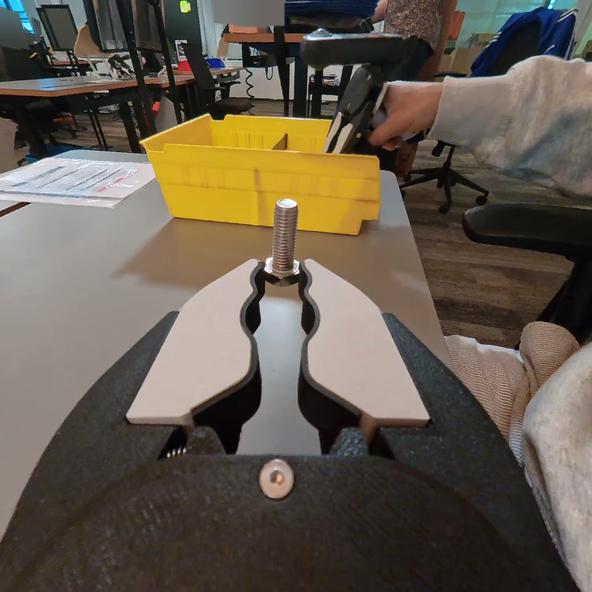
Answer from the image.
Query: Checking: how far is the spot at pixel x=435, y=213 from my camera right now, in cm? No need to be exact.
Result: about 211 centimeters
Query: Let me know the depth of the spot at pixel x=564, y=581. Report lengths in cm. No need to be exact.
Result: about 5 centimeters
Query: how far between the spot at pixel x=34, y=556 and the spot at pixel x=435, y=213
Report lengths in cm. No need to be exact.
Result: about 240 centimeters
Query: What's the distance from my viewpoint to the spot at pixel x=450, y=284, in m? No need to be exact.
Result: about 1.50 meters
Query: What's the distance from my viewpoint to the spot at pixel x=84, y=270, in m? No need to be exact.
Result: about 0.30 meters
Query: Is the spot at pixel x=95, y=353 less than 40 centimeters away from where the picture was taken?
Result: yep
